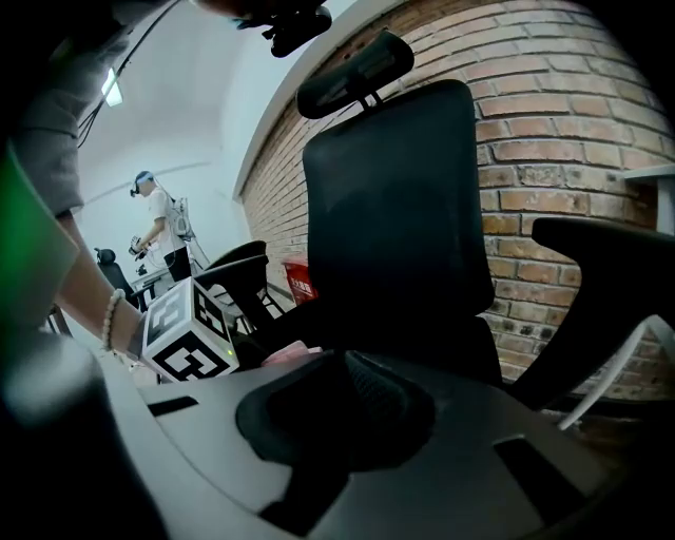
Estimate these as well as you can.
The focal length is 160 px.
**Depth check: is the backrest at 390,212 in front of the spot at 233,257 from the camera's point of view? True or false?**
true

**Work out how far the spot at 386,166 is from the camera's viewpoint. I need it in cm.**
33.9

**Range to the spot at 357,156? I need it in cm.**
38.7

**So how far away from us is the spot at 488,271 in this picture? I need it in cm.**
23.1

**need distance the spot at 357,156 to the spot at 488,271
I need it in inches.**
16.6

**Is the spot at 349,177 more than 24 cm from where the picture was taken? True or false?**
true

